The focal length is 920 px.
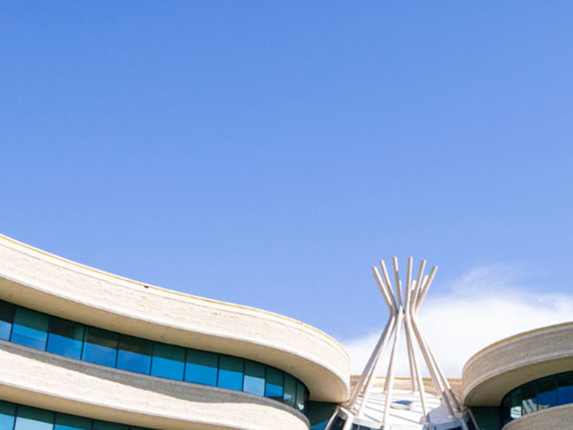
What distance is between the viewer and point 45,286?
35.6 meters

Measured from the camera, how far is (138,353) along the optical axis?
3821cm

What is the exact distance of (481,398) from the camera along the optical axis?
1681 inches

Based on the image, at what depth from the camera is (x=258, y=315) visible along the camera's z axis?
1540 inches

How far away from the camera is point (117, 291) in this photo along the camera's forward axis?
37.1 m

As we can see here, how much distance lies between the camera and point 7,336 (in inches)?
1416

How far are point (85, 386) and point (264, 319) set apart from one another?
7.67 meters

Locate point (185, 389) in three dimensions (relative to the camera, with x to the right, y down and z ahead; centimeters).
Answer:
(-393, 702, 3754)

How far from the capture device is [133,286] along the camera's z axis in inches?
1477

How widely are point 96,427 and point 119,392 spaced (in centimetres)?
190

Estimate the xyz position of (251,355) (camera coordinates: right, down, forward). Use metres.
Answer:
(-1.43, 6.03, 39.69)

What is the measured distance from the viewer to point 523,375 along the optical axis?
39927 millimetres

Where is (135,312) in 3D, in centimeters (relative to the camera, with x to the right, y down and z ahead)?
(-571, 386, 3707)

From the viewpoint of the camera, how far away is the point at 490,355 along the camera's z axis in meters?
40.7
